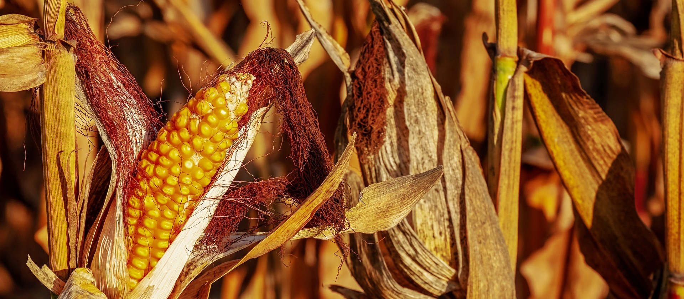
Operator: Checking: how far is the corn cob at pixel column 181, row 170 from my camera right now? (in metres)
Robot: 0.439 m
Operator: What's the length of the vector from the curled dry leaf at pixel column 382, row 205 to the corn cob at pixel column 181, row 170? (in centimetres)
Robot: 13.8 cm
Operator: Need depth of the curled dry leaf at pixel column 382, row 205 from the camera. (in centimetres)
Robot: 48.3 cm
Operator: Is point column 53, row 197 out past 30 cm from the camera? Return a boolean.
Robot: True
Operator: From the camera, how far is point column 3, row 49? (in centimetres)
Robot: 40.3 cm
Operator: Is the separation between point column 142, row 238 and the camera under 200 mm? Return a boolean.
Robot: False
